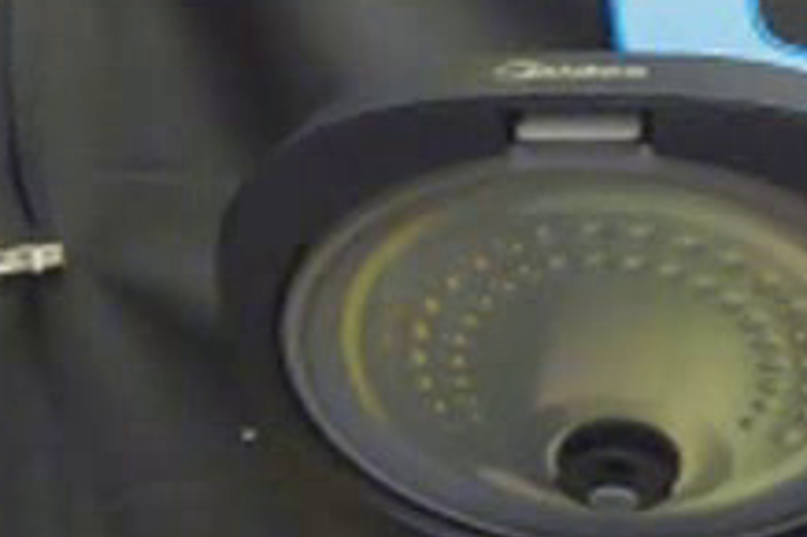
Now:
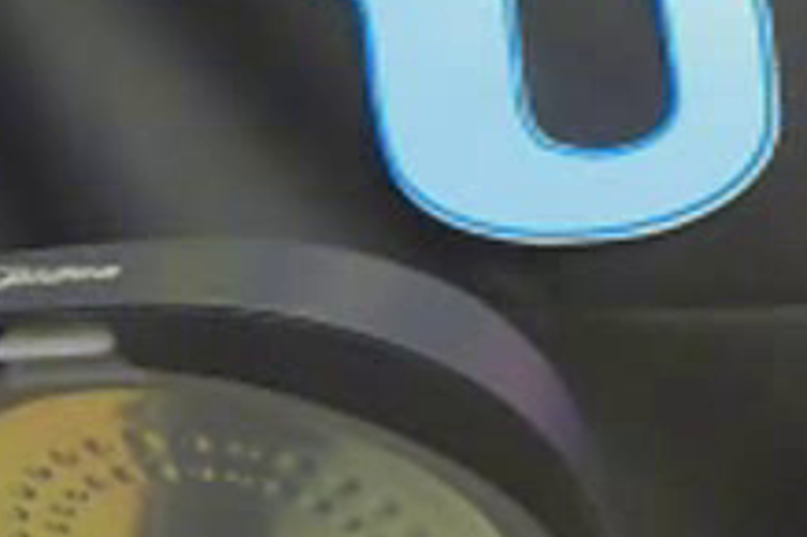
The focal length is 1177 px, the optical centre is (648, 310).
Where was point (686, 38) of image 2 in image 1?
out of view
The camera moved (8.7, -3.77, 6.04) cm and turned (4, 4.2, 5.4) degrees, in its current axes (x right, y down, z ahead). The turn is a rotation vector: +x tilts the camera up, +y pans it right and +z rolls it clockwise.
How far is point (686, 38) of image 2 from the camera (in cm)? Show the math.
In image 1: out of view, so can't triangulate
Depth by eye: about 81.2 cm
